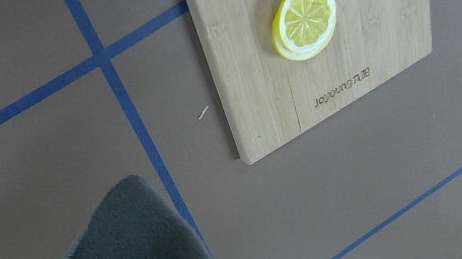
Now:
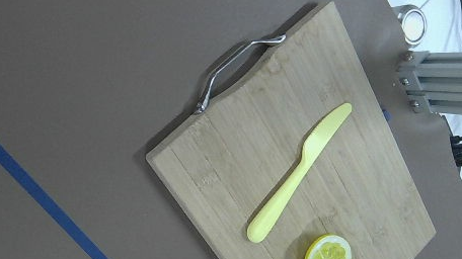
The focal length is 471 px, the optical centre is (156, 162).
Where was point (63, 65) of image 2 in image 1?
out of view
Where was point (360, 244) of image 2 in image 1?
[347, 25]
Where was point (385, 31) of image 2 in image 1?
out of view
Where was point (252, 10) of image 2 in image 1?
out of view
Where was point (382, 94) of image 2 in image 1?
out of view
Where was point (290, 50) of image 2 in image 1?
out of view
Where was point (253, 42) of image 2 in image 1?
out of view
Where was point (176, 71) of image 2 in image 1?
out of view
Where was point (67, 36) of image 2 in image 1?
out of view
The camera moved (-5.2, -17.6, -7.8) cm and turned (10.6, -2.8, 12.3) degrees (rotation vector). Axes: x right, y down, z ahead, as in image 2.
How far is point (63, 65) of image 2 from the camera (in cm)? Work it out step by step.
Same point in image 1: out of view, so can't triangulate
Depth by eye ≈ 37.2 cm
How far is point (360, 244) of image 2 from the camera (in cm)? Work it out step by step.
Same point in image 1: (347, 25)
Lens distortion: small
Without the rotation = (347, 25) rotated by (-10.6, 2.8, -12.3) degrees = (341, 75)
Parallax in y = 75 − 244 = -169 px
Pixels from centre = 75 − 162 = -87 px
Depth = (focal length × move down − pixels from centre × move ahead) / parallax = (471 × (-17.6) − (-87) × (-7.8)) / (-169) = (-8289.6 − 678.6) / (-169) = -8968.2 / (-169) = 53.1 cm
